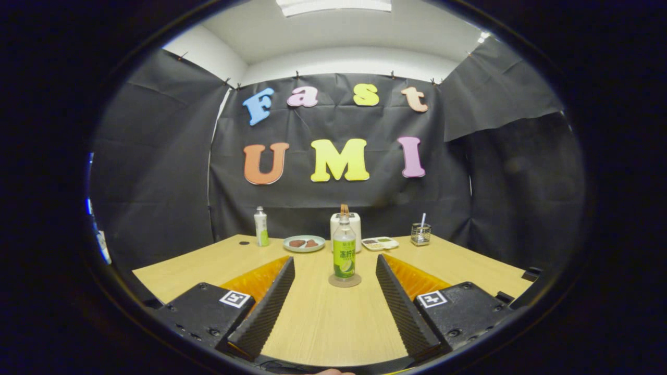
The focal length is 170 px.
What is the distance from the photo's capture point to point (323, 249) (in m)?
0.706

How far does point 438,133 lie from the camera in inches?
38.32

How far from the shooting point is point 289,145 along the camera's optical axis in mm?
962

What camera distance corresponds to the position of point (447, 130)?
968 millimetres

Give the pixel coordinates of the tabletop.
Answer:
[323,323]

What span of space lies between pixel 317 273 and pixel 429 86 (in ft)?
5.543

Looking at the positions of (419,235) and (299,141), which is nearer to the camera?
(419,235)

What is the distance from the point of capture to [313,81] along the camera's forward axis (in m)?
0.995

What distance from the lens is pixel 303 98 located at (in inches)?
38.48

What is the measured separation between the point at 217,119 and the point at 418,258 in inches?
59.54

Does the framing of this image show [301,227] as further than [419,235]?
Yes

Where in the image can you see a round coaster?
[344,281]

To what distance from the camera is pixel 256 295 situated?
7.5 cm

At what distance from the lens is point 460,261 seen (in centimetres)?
41.9

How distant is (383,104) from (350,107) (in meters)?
0.238

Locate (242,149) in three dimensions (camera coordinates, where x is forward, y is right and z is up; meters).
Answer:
(0.940, -0.627, 0.312)

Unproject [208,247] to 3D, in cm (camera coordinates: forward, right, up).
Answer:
(53.5, -57.8, -28.7)

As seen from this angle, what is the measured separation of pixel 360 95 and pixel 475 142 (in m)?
0.915
